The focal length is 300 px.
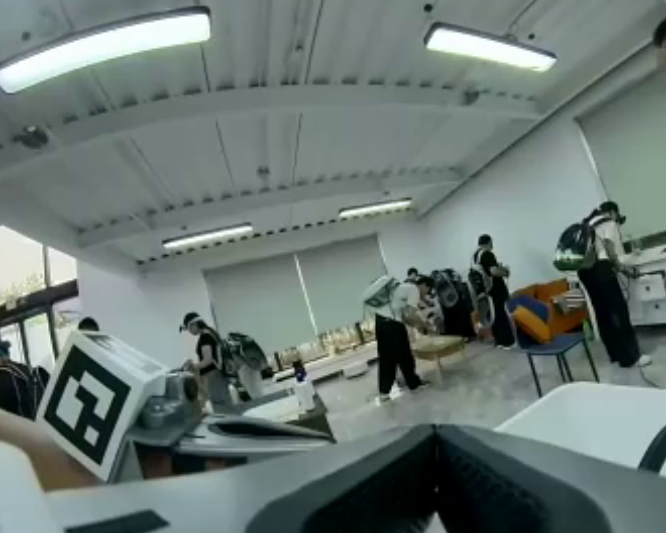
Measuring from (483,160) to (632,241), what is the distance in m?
2.149

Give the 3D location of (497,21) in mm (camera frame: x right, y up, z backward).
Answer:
(997, 1760, -1580)

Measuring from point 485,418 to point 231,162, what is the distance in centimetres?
312.5

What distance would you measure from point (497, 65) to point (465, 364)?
3.126 metres

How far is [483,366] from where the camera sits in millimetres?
2898

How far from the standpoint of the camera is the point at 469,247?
439.8cm

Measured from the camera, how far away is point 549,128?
2.691m

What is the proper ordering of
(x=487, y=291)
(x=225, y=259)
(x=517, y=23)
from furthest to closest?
(x=225, y=259) > (x=487, y=291) > (x=517, y=23)

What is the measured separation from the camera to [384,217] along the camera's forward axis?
14.768ft

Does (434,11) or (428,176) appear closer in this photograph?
(434,11)

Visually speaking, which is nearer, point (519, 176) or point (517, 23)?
point (517, 23)

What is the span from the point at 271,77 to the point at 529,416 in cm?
243.3

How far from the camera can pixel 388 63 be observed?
2.010 m

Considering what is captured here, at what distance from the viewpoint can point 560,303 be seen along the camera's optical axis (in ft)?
8.234

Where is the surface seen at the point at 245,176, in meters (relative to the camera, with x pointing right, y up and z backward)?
(-0.939, 0.919, -3.271)

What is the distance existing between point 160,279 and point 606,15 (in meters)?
6.059

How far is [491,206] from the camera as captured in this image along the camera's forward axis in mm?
3854

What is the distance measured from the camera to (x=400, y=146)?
3216 millimetres

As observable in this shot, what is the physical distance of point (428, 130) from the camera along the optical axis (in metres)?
2.955

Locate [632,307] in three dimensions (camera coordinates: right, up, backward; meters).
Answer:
(2.460, -0.364, -1.722)

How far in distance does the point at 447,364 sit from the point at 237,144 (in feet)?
10.662

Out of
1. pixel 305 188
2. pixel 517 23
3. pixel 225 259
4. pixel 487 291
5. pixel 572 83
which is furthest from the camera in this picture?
pixel 225 259

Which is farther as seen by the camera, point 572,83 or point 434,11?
point 572,83
